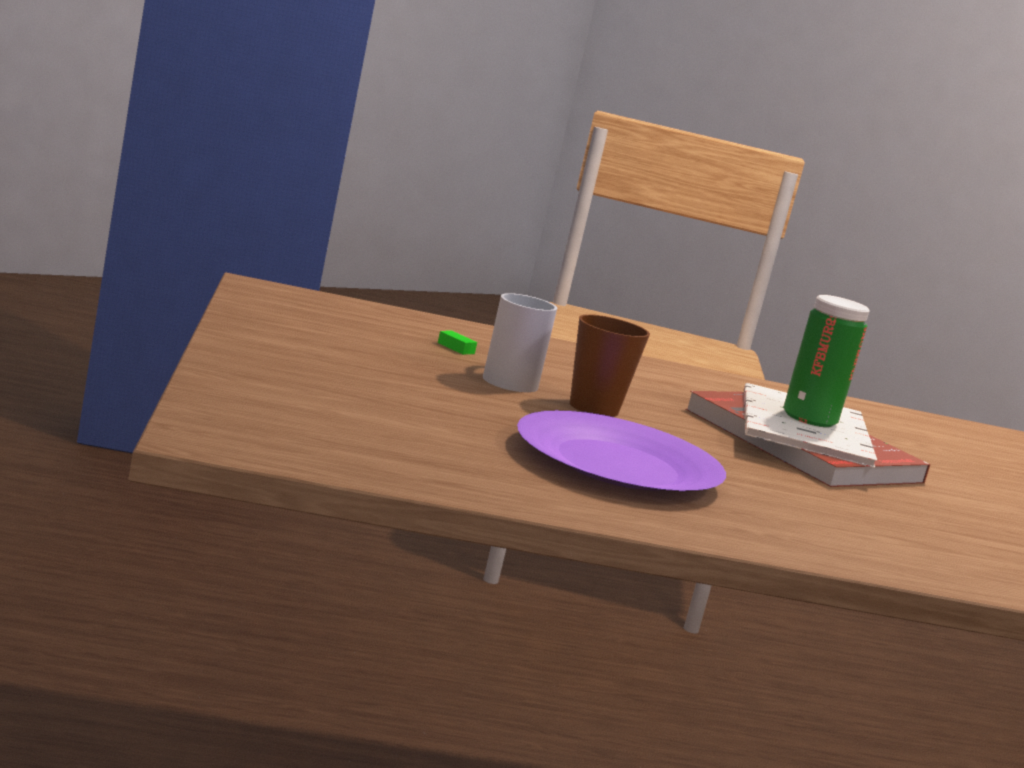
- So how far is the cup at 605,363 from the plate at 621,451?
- A straight line from the cup at 605,363 to the plate at 621,451 would be 0.14 m long.
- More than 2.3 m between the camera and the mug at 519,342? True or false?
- false
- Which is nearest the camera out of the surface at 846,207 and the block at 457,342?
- From the camera's viewpoint, the closer of the surface at 846,207 and the block at 457,342 is the block at 457,342.
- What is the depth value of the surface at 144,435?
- The camera's distance to the surface at 144,435 comes out to 1.32 m.
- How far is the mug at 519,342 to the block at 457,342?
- The Euclidean distance from the mug at 519,342 to the block at 457,342 measures 0.15 m.
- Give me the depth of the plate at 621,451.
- The picture puts the plate at 621,451 at a depth of 1.58 m.
